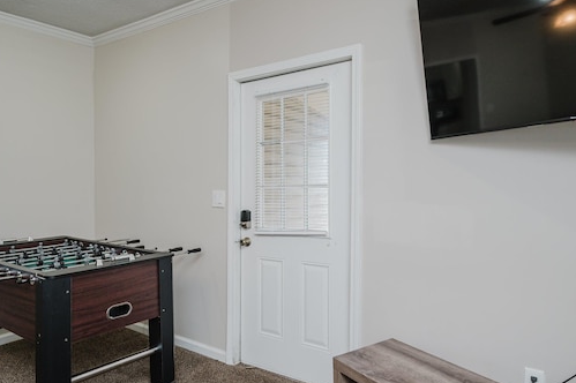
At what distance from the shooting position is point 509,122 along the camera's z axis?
5.40ft

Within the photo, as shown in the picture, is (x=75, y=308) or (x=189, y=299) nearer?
(x=75, y=308)

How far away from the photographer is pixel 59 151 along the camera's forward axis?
3532 millimetres

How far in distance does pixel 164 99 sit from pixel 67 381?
81.1 inches

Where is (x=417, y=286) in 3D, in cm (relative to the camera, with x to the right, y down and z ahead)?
(66, 48, 206)

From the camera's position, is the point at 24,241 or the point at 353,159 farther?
the point at 24,241

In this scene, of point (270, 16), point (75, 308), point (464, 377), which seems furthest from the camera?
point (270, 16)

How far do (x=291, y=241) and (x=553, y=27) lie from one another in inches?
67.3

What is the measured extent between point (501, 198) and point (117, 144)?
9.91 ft

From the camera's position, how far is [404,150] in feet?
6.90

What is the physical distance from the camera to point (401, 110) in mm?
2112

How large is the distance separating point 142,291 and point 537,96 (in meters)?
2.11

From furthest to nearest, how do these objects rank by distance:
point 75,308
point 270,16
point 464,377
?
point 270,16, point 75,308, point 464,377

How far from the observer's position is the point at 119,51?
3.55 metres

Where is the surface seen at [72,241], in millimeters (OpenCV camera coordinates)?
(-1593, 372, 3034)

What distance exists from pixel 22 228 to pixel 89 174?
708mm

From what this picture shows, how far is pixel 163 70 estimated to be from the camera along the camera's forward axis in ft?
10.6

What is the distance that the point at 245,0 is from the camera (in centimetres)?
274

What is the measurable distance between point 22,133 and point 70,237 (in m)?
0.91

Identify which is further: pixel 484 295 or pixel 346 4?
pixel 346 4

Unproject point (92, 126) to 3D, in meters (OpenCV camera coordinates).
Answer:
(-1.77, -0.59, 3.76)

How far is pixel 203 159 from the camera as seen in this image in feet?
9.72

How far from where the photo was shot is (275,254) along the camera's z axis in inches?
105
